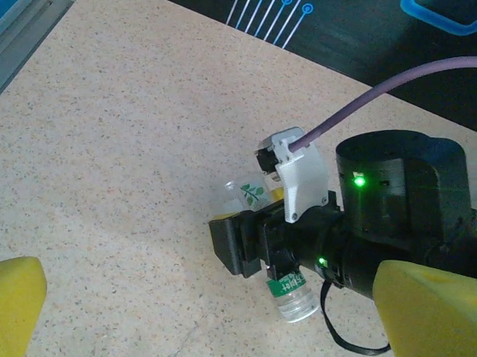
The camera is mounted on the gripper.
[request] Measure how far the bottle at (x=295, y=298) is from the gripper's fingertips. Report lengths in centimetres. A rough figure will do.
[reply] 29 centimeters
